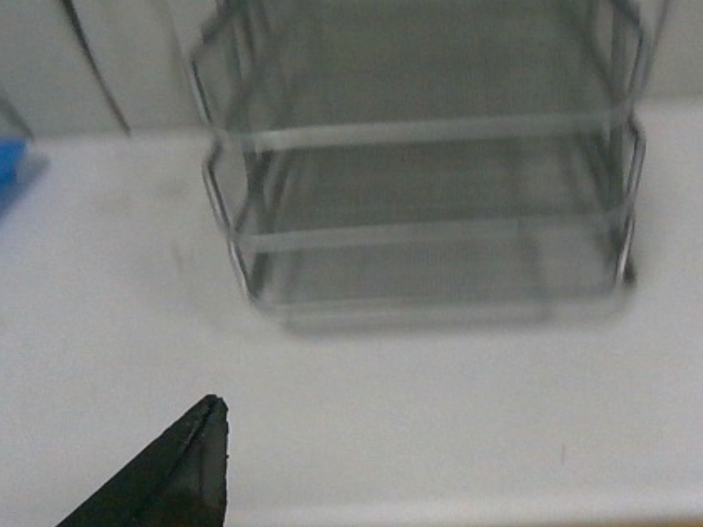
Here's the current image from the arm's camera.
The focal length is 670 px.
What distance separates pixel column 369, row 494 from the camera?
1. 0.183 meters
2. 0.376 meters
2
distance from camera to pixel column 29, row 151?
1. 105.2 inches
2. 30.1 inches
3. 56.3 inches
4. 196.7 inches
2
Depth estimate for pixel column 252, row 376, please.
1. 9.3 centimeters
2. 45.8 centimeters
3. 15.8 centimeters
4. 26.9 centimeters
2
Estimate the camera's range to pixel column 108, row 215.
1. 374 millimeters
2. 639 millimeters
2
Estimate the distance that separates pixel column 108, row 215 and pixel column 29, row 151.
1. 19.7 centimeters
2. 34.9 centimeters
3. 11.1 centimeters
1
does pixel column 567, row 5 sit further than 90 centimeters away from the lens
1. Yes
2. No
2
